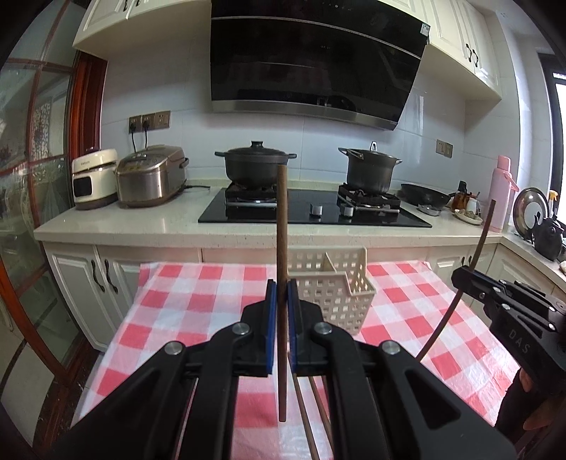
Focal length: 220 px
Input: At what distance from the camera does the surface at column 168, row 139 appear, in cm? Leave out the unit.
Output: 92.4
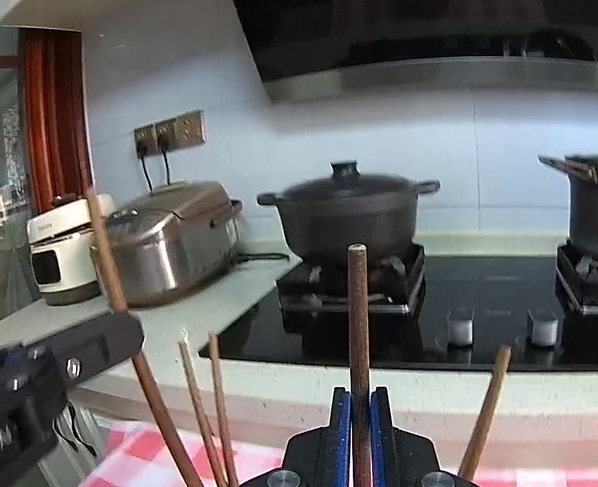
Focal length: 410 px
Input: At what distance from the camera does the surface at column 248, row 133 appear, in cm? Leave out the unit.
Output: 102.1
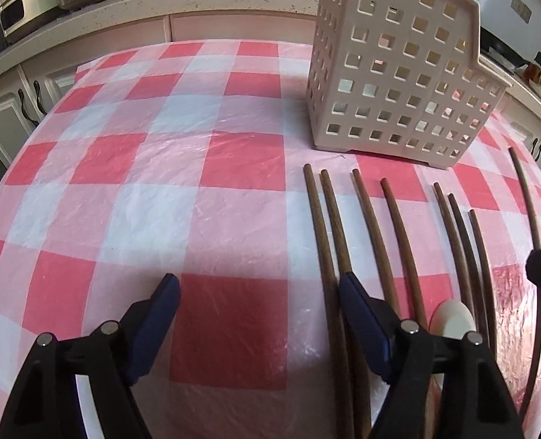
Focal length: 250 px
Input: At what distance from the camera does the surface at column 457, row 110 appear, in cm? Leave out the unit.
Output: 13.3
